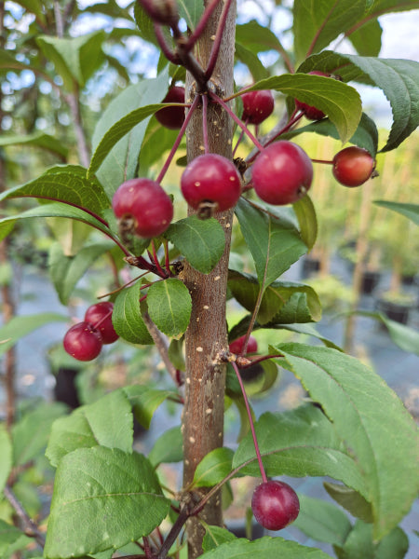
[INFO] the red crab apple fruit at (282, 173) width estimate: 1.6 cm
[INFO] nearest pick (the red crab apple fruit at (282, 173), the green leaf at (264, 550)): the red crab apple fruit
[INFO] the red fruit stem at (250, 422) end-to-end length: 3.8 cm
